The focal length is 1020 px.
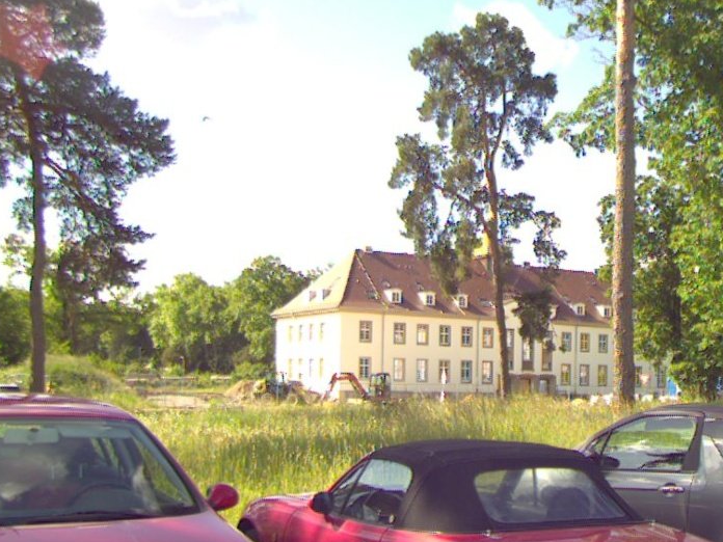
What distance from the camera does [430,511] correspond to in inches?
195

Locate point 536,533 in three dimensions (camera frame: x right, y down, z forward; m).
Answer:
(0.78, 1.13, 4.44)

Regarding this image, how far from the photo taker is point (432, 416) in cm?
1580

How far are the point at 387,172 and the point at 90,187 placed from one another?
1559 centimetres

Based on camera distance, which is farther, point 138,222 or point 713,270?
point 138,222

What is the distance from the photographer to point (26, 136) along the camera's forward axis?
44076mm

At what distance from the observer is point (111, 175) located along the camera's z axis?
50103 mm

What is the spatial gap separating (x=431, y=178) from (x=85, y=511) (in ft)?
173

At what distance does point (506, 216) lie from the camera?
58.9 m

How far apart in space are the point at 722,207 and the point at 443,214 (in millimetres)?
16733

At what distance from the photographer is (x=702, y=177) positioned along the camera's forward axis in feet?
149

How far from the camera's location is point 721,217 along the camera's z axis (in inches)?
1902

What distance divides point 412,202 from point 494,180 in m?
4.78

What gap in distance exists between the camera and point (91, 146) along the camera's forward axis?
49.6 m

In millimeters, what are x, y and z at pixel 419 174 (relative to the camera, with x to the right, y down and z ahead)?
(3274, -5078, 57563)

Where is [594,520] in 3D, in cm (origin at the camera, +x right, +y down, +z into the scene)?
(113, 116, 481)

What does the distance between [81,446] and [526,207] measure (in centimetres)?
5231

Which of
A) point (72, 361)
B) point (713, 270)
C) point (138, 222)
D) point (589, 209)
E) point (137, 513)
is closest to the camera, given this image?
point (137, 513)

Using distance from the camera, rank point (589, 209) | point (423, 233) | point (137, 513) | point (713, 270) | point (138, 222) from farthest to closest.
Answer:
point (589, 209) → point (423, 233) → point (138, 222) → point (713, 270) → point (137, 513)

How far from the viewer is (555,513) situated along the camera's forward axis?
494cm

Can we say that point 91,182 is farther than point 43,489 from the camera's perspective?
Yes

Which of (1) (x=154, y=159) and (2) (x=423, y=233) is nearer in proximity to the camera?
(1) (x=154, y=159)

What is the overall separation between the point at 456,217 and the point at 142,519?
54.0 metres
